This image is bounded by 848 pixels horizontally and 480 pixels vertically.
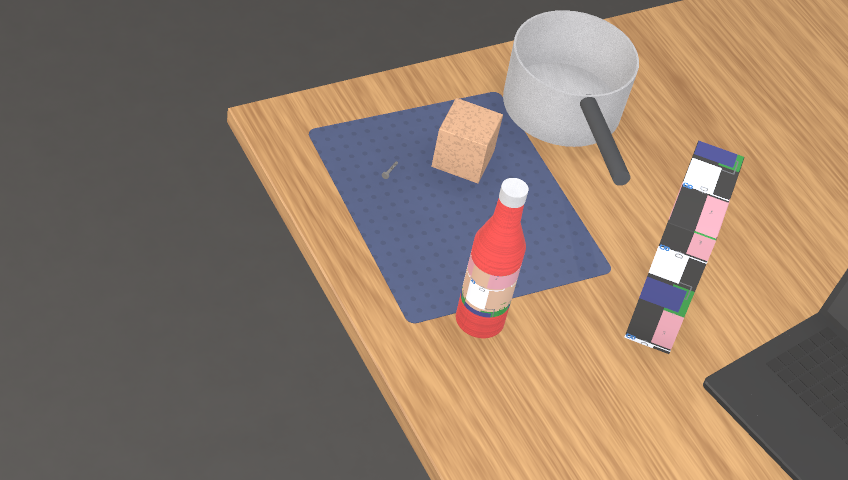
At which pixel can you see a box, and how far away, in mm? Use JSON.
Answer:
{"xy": [685, 246], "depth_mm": 1836}

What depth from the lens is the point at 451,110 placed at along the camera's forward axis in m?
2.10

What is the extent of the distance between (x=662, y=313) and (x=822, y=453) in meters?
0.24

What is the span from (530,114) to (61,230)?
1.28m

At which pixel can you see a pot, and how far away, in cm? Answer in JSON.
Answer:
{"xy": [574, 68], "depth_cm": 228.4}

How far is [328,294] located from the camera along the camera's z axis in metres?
1.98

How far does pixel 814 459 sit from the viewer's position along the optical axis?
6.163 ft

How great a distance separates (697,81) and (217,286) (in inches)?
44.87

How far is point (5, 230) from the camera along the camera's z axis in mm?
3099

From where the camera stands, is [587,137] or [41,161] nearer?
[587,137]

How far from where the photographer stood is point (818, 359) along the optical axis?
1979mm

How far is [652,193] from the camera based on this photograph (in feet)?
7.05

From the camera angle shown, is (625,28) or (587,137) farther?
(625,28)

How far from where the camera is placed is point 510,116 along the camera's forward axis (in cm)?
220.4

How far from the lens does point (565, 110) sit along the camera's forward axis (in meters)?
2.13

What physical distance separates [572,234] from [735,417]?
12.75 inches

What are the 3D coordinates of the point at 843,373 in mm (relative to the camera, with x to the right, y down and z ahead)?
(508, 162, 1972)

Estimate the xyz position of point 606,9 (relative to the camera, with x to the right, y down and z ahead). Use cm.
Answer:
(42.6, -53.8, 379.7)

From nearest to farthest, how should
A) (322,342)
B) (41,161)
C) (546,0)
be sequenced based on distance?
(322,342) → (41,161) → (546,0)
